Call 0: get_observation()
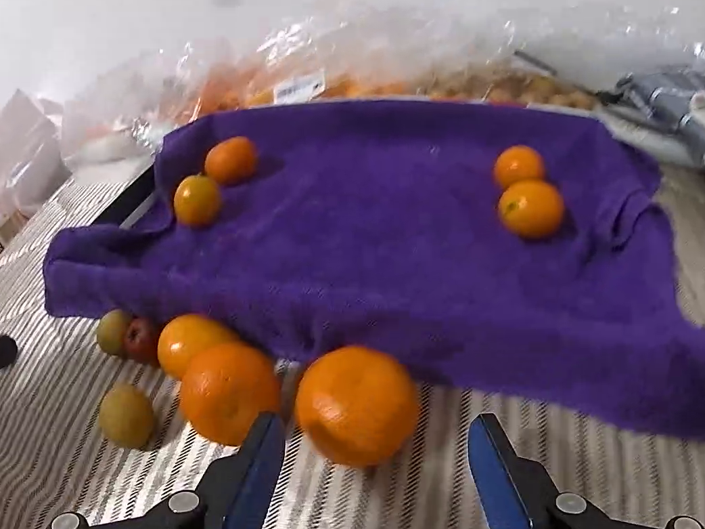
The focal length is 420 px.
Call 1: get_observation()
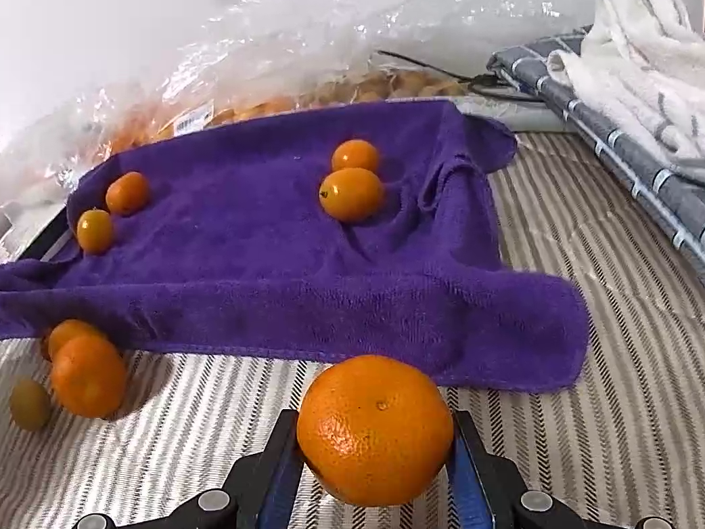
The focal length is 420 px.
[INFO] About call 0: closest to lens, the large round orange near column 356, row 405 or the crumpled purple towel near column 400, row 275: The large round orange
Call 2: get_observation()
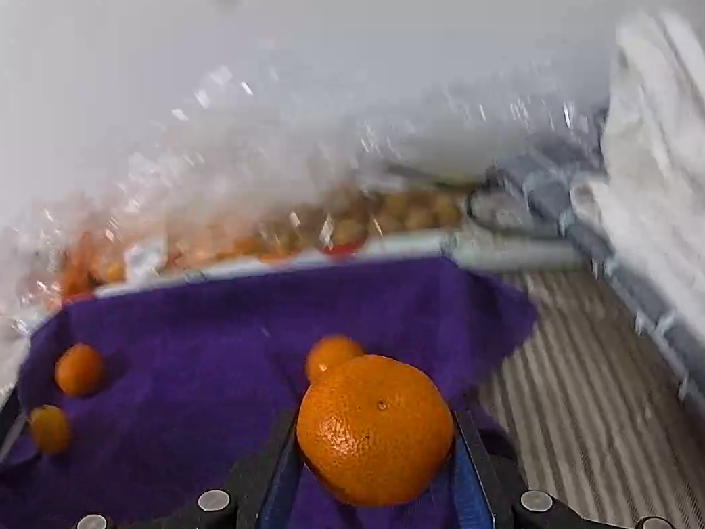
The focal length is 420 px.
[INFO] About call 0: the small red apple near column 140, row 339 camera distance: 0.178 m
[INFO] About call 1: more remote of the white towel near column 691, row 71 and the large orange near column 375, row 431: The white towel
